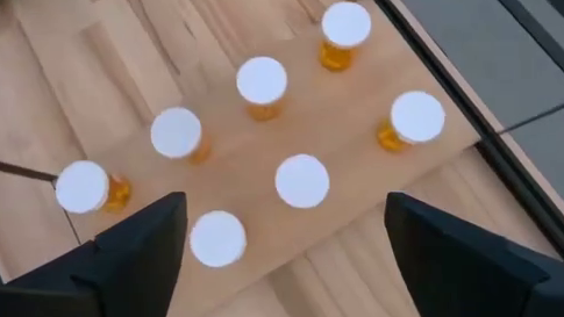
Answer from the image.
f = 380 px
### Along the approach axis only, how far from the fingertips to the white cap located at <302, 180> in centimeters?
around 19.0 cm

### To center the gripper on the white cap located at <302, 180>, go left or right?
right

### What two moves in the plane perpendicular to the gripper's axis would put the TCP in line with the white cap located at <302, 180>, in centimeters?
2.8 cm right; 8.6 cm down

